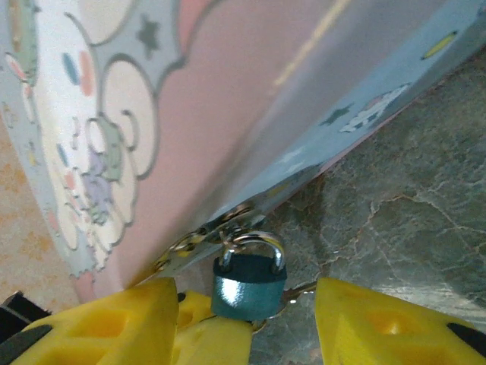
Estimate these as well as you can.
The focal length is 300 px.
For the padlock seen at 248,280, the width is 2.5 centimetres.
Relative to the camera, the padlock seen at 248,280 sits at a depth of 10.2 centimetres.
